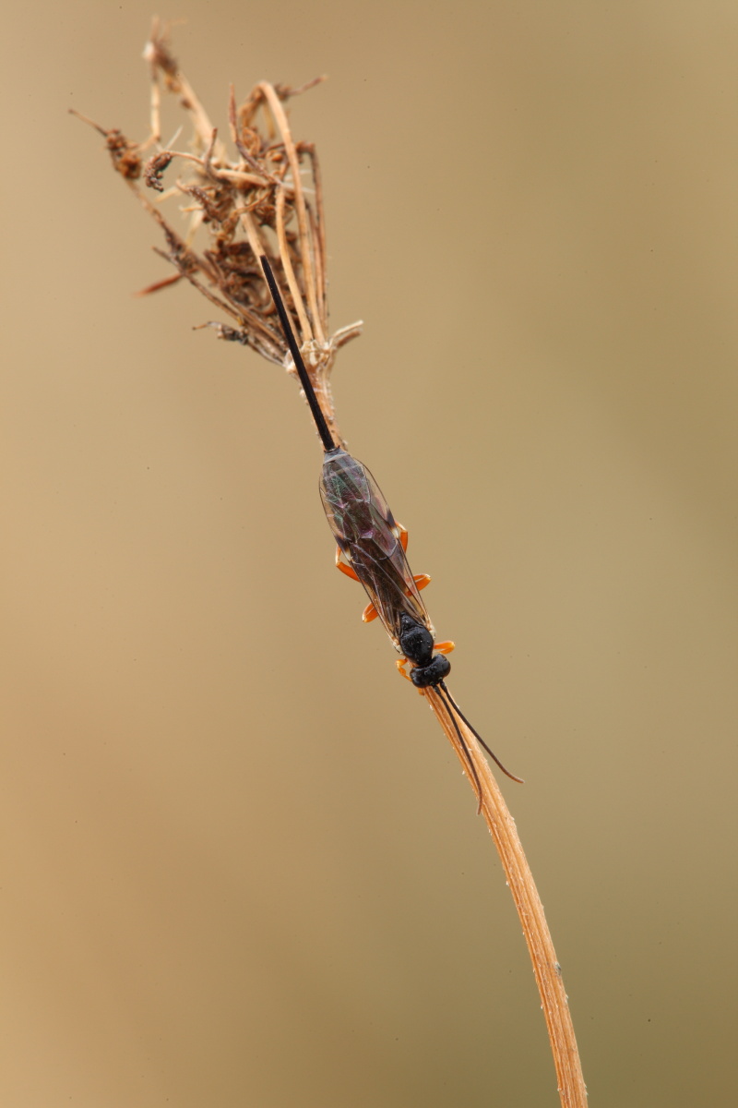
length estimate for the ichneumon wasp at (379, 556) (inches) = 1
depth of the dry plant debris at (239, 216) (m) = 0.03
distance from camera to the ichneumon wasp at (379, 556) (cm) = 4
